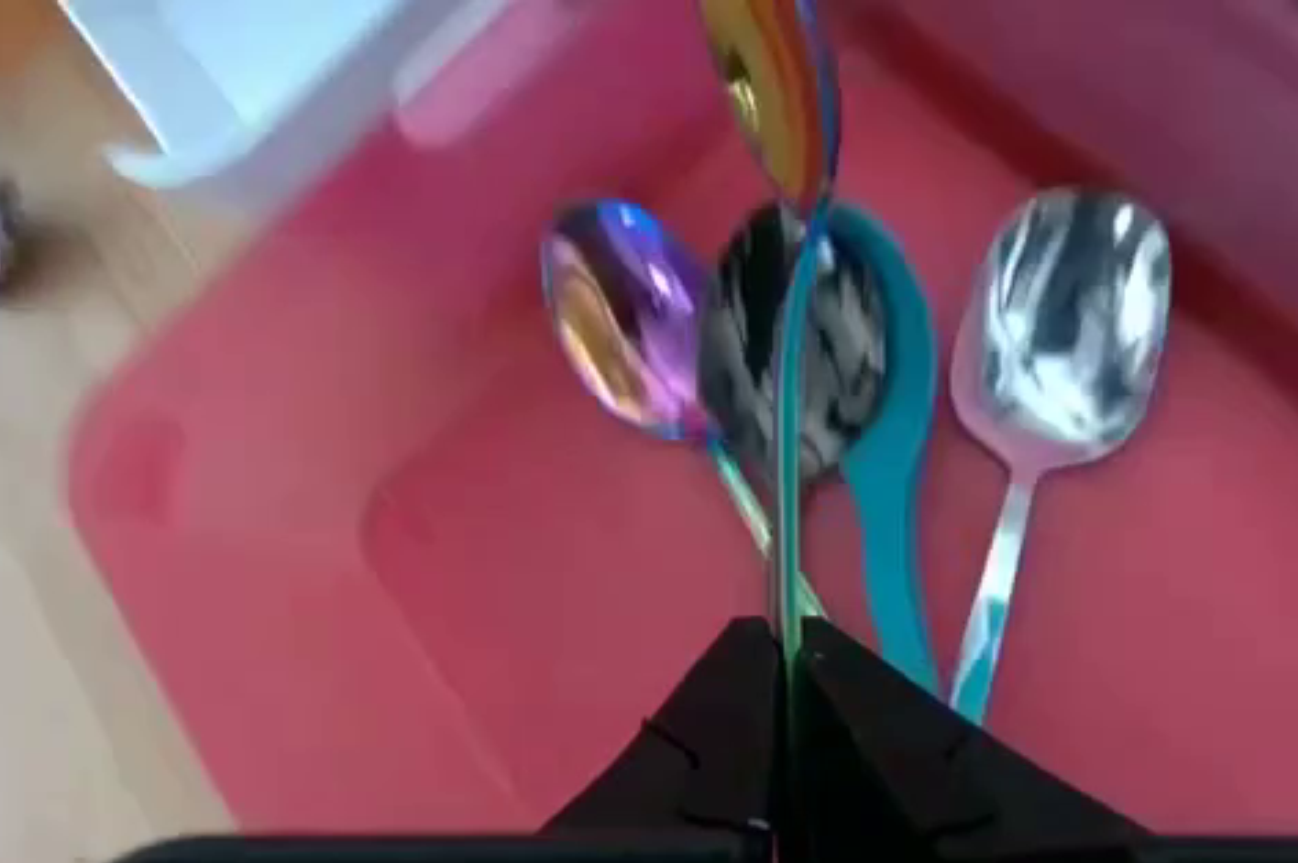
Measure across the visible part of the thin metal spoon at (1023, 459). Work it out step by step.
Physical size ~ 8.6 cm
Opposite edges: (960, 649), (1111, 196)
Size in pixels = sqrt((1111 - 960)**2 + (649 - 196)**2) = 478 px
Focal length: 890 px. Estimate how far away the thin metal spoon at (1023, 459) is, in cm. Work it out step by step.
Depth = focal length * physical size / size in pixels = 890 * 8.6 / 478 = 16.0 cm
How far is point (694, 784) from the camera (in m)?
0.06
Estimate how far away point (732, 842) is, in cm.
3.5
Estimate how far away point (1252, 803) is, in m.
0.15
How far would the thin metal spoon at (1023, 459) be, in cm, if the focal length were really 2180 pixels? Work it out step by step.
Depth = focal length * physical size / size in pixels = 2180 * 8.6 / 478 = 39.2 cm
